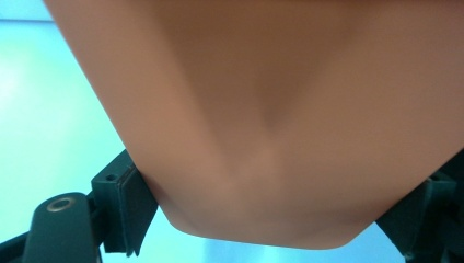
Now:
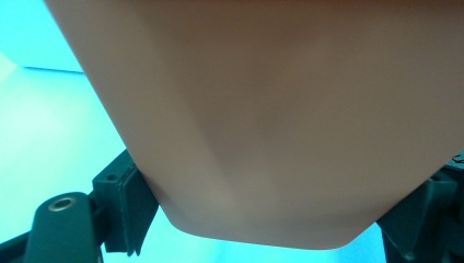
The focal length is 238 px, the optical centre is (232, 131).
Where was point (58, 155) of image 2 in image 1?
[36, 127]
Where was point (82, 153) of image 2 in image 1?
[62, 123]
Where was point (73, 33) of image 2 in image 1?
on the gripper
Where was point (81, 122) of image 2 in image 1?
[54, 85]
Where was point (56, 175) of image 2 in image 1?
[39, 150]
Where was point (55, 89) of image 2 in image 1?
[16, 46]
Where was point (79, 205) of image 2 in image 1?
on the gripper
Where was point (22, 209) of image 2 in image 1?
[11, 189]
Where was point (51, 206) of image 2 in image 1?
on the gripper
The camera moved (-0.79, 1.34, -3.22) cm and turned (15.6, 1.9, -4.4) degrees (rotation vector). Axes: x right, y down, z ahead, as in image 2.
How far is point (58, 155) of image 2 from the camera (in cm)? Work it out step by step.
Match in image 1: (36, 127)
Lens distortion: small
Without the rotation = (36, 127) rotated by (-15.6, -1.9, 4.4) degrees = (16, 177)
Disparity in x = 16 - 58 = -42 px
Pixels from centre = 16 - 232 = -216 px
Depth = (focal length * move right - pixels from centre * move ahead) / disparity = (238 * (-0.79) - (-216) * (-3.22)) / (-42) = (-188.02 - 695.52) / (-42) = -883.54 / (-42) = 21.0 cm
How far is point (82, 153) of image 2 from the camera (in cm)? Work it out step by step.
Match in image 1: (62, 123)
Lens distortion: small
Without the rotation = (62, 123) rotated by (-15.6, -1.9, 4.4) degrees = (45, 175)
Disparity in x = 45 - 82 = -37 px
Pixels from centre = 45 - 232 = -187 px
Depth = (focal length * move right - pixels from centre * move ahead) / disparity = (238 * (-0.79) - (-187) * (-3.22)) / (-37) = (-188.02 - 602.14) / (-37) = -790.16 / (-37) = 21.4 cm
